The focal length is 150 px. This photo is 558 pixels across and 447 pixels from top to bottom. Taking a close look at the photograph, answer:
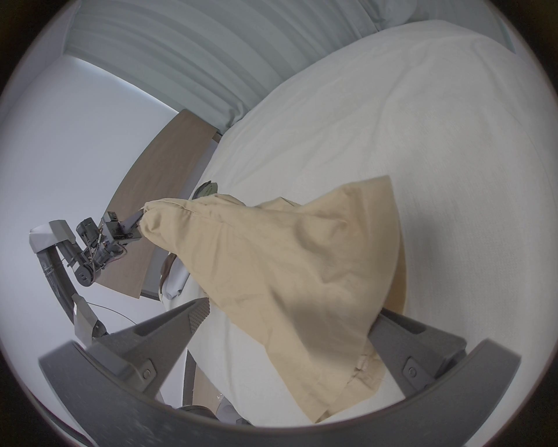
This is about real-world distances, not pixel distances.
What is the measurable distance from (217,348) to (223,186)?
0.50 metres

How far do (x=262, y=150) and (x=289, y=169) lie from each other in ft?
0.63

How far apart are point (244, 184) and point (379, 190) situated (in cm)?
35.7

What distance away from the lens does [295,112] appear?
0.39 m

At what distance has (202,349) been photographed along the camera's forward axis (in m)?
0.24

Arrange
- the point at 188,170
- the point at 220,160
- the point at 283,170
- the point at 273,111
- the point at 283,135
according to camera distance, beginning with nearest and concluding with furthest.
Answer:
the point at 283,170 < the point at 283,135 < the point at 273,111 < the point at 220,160 < the point at 188,170

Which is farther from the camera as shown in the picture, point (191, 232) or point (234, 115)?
point (234, 115)

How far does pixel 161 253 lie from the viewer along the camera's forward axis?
807 millimetres

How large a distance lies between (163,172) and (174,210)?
3.198 feet

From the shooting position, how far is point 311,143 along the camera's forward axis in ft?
0.86

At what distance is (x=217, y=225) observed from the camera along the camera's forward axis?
204mm

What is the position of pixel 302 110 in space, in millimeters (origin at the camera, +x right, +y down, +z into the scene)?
(67, -322, 366)

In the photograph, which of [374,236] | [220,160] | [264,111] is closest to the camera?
[374,236]

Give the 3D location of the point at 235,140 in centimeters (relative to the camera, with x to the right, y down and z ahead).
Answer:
(-24.0, -46.1, 75.8)

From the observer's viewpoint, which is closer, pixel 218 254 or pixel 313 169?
pixel 218 254

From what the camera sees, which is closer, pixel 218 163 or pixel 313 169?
pixel 313 169

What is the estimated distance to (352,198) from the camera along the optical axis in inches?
4.20

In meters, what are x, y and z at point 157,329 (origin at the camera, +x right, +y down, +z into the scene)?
(-0.048, 0.042, 0.042)

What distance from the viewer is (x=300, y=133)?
12.18 inches

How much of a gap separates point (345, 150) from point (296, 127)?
201 mm

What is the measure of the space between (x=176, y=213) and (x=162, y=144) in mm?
1131

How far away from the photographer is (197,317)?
7.6 centimetres

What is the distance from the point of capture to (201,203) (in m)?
0.22
